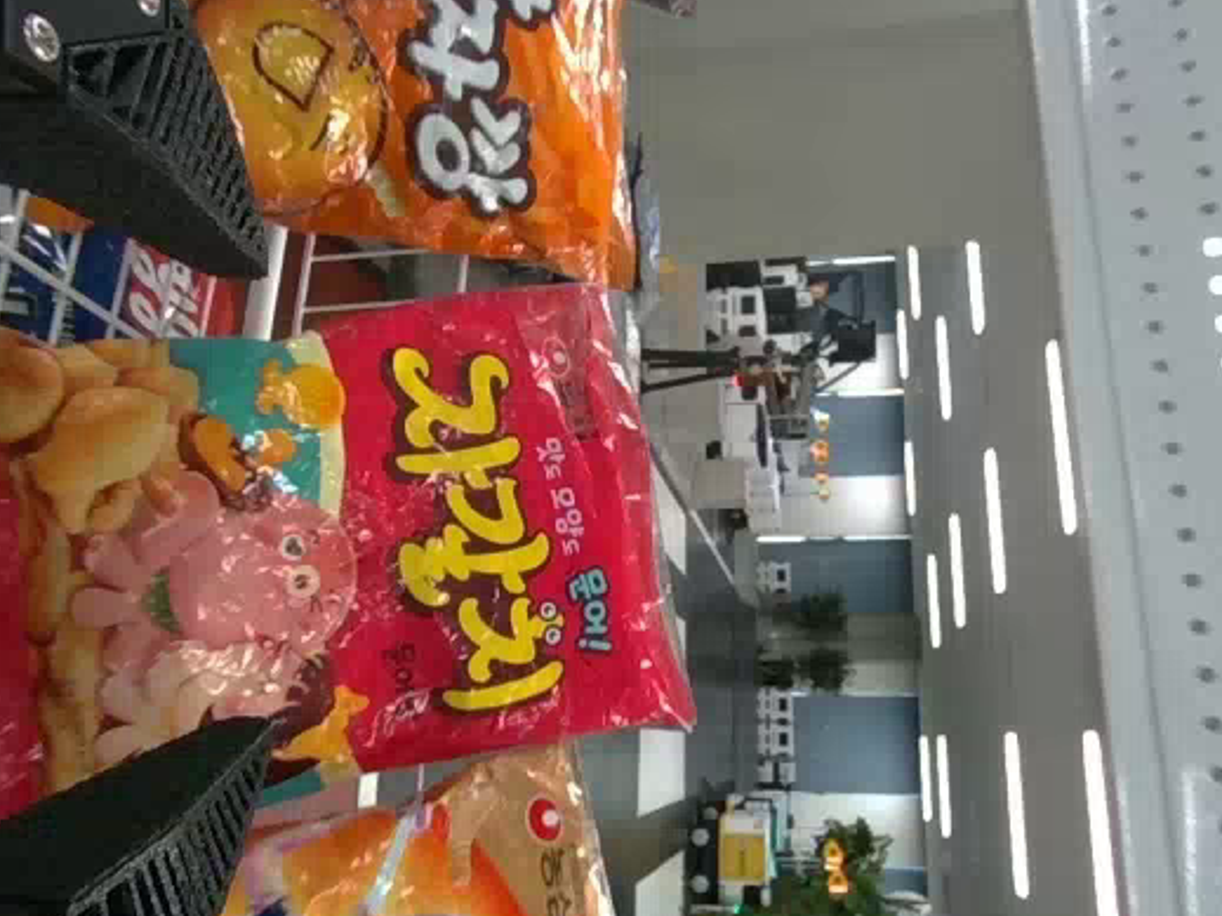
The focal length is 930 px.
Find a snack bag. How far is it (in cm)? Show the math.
Location: (373, 533)
Edge pixels: (287, 343), (343, 770)
Size in the image = √((343 − 287)² + (770 − 343)²) = 431 px
True size ≈ 13.9 cm
Depth = focal length × true size ÷ size in the image = 930 × 13.9 ÷ 431 = 30.0 cm
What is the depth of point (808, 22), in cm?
168.2
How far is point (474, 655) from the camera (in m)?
0.312
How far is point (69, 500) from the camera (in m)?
0.273
